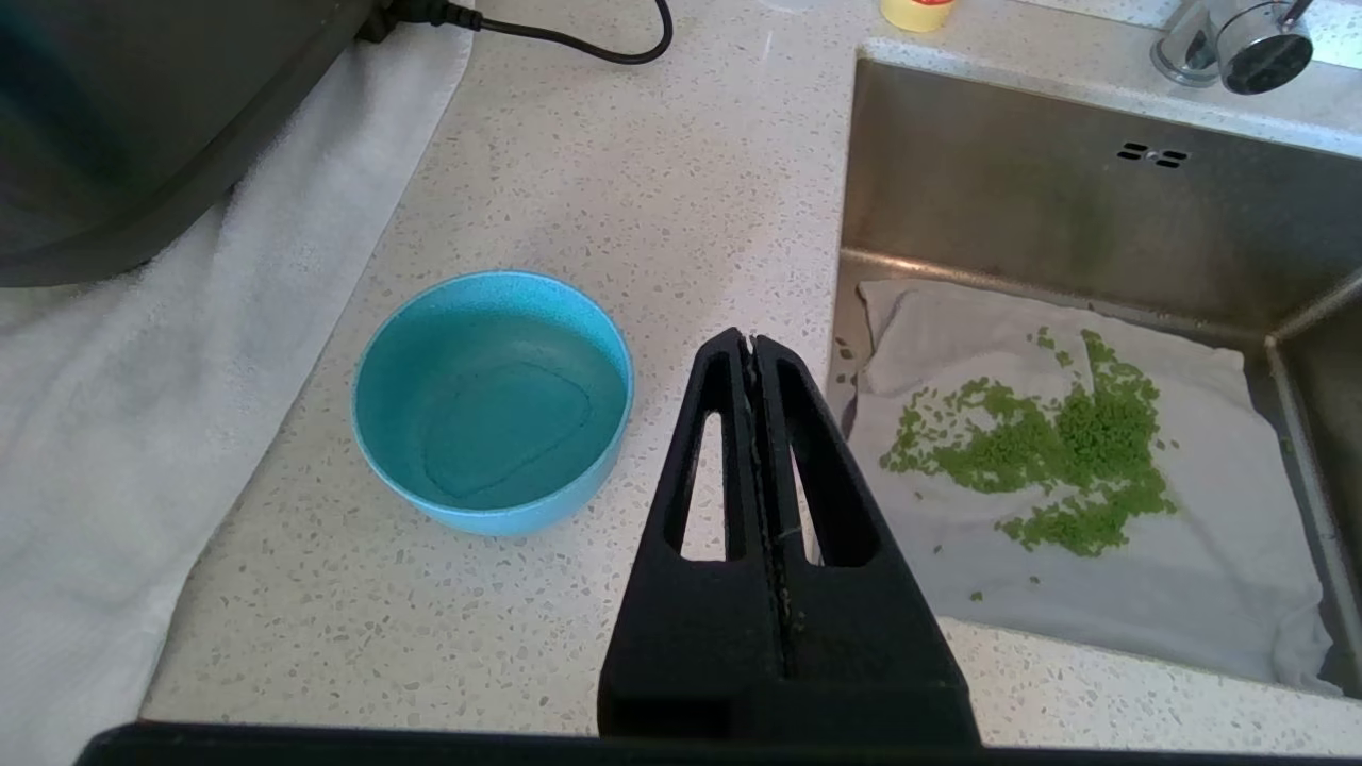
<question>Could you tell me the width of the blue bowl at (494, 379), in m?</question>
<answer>0.112 metres</answer>
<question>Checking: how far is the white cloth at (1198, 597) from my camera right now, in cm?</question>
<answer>54.2 centimetres</answer>
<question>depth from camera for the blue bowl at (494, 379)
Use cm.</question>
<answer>32.0 centimetres</answer>
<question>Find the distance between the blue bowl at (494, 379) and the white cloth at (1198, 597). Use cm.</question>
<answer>57.2 centimetres</answer>
